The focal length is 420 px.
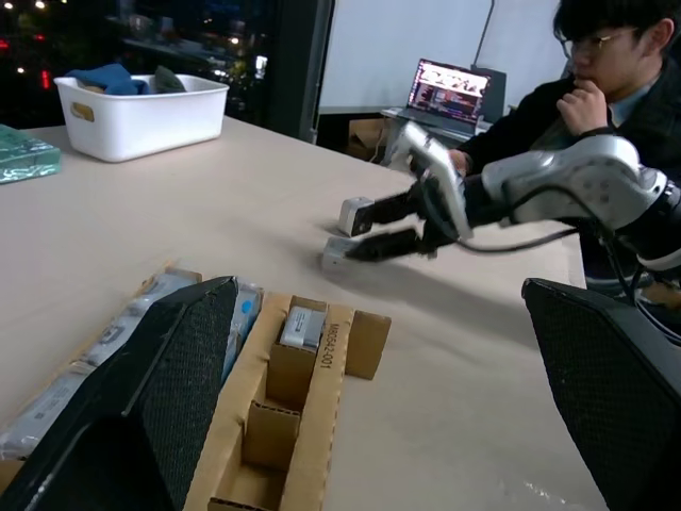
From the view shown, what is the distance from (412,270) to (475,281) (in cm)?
6.8

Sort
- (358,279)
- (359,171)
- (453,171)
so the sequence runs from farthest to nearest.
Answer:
(359,171)
(358,279)
(453,171)

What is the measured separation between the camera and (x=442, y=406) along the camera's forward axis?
11.11 inches

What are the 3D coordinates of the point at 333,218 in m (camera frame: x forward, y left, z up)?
(0.527, 0.009, 0.050)

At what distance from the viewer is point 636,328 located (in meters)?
0.07

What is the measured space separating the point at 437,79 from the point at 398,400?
1.51m

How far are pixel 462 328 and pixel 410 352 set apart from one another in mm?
68

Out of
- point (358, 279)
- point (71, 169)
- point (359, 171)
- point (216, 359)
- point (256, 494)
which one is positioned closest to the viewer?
point (216, 359)

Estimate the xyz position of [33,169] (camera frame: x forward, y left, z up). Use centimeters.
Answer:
(47.5, 34.9, 10.1)

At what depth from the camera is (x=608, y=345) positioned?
71 mm

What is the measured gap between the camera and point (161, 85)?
0.68 metres

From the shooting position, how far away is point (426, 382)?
29.9 cm

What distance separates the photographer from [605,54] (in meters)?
0.84

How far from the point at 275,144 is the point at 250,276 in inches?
18.84

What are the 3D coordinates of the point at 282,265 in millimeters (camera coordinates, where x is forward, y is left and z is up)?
(407, 56, -7)

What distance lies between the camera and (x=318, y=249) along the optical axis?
447 millimetres

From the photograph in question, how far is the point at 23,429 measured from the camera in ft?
0.57

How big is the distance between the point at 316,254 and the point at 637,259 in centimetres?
28.8

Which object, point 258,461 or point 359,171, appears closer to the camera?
point 258,461

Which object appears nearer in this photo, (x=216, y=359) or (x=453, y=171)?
(x=216, y=359)

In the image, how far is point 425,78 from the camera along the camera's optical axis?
1549mm

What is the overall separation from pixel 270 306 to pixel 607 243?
0.27 m

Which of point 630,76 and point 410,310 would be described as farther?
point 630,76
